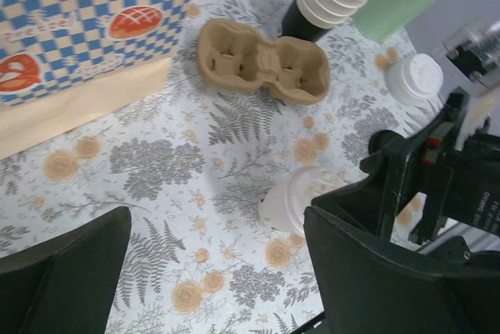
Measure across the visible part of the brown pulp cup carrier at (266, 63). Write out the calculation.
True span ≈ 21.5 cm
Opposite edges: (197, 47), (330, 78)
Apparent span = √((330 − 197)² + (78 − 47)²) = 137 px
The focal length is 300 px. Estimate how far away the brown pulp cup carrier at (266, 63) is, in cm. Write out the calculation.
Depth = focal length × true span / apparent span = 300 × 21.5 / 137 = 47.1 cm
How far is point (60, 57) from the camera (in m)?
0.255
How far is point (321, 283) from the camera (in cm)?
12.5
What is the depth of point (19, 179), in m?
0.368
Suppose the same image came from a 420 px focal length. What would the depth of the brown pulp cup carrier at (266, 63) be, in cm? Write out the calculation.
Depth = focal length × true span / apparent span = 420 × 21.5 / 137 = 65.9 cm
